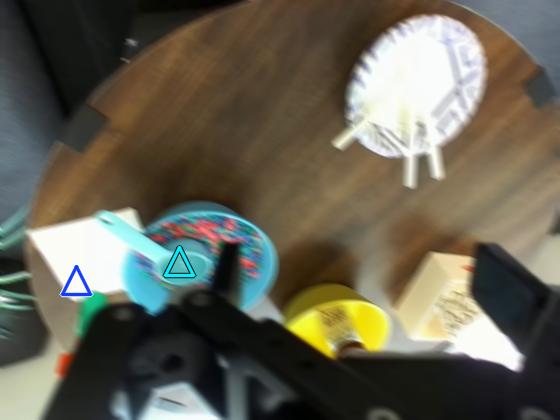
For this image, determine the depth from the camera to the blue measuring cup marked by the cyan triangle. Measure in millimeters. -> In this image, the depth of the blue measuring cup marked by the cyan triangle is roughly 471 millimeters.
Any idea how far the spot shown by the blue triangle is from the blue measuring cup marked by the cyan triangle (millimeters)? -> The vector from the spot shown by the blue triangle to the blue measuring cup marked by the cyan triangle has a length of 170 millimeters.
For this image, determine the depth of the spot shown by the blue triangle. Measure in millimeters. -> From the lens, the spot shown by the blue triangle is about 544 millimeters away.
